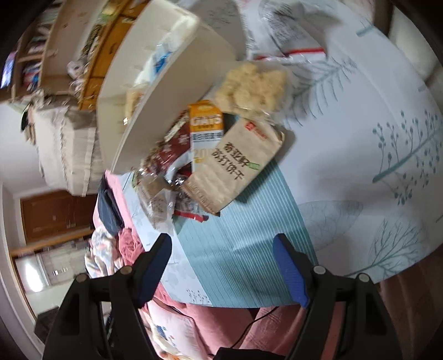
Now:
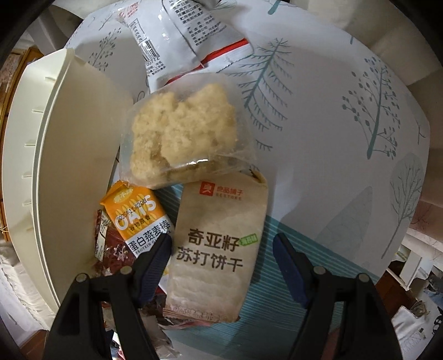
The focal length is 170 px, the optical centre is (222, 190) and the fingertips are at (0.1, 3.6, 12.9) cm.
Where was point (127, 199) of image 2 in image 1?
[206, 110]
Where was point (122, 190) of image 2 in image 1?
[206, 105]
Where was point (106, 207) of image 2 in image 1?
[191, 109]
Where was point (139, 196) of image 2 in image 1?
[214, 112]
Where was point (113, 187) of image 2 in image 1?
[202, 101]
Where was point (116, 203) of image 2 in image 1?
[199, 110]
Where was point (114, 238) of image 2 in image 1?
[184, 129]
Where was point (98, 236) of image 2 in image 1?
[174, 125]
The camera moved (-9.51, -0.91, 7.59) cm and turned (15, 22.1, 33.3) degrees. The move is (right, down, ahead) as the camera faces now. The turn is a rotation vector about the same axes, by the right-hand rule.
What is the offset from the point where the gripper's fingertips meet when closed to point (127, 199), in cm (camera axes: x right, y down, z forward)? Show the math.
In image 1: (206, 110)
Lens distortion: too large to triangulate
Estimated depth ≈ 11.3 cm
Right of the camera ≈ -7.2 cm
Down from the camera ≈ 0.6 cm
From the fingertips = (right, down, depth) - fingertips = (-7.2, 0.6, 11.3) - (0.1, 3.6, 12.9) = (-7.3, -3.0, -1.6) cm
Between the fingers? no
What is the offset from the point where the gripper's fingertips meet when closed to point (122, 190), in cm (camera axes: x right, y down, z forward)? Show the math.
In image 1: (206, 105)
Lens distortion: too large to triangulate
Estimated depth ≈ 11.5 cm
Right of the camera ≈ -7.8 cm
Down from the camera ≈ 0.0 cm
From the fingertips = (right, down, depth) - fingertips = (-7.8, 0.0, 11.5) - (0.1, 3.6, 12.9) = (-7.9, -3.6, -1.4) cm
Between the fingers? no
